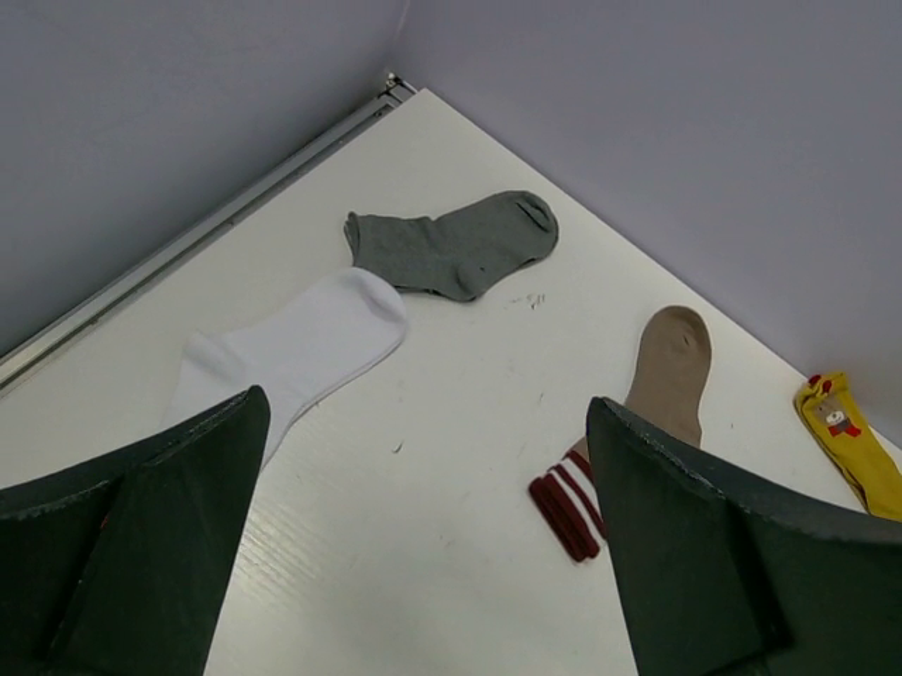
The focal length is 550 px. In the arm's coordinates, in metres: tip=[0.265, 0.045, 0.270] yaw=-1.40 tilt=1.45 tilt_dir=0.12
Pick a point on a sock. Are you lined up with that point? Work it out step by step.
Sock: at (458, 254)
Going straight down, the gripper lands at: (284, 567)
Gap right in the image ≈ 0.114 m
Gap up in the image ≈ 0.288 m
Image right, in the arm's axes = (cos(yaw), sin(yaw)) = (cos(-1.40), sin(-1.40)) = (0.170, -0.985)
Image up, in the arm's axes = (-sin(yaw), cos(yaw)) = (0.985, 0.170)
Move = gap right × image right + gap up × image up = 0.114 × (0.170, -0.985) + 0.288 × (0.985, 0.170) = (0.303, -0.063) m
New position = tip + move = (0.265, 0.045) + (0.303, -0.063) = (0.568, -0.018) m
Length of the move = √(0.303² + (-0.063)²) = 0.309 m
Lined up (within 0.02 m)? 0.309 ≥ 0.02, so no
